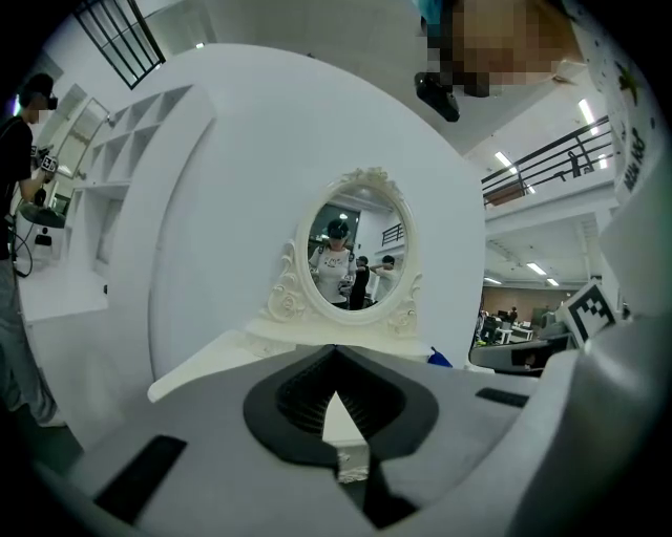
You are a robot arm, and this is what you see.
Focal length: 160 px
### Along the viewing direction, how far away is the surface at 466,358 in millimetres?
807 mm

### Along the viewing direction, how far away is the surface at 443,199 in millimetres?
777 mm

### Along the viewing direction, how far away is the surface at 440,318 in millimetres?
739 mm

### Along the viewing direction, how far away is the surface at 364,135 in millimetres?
709 mm

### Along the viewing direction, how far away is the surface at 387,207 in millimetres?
709 mm

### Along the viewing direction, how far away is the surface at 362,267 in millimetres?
688 mm

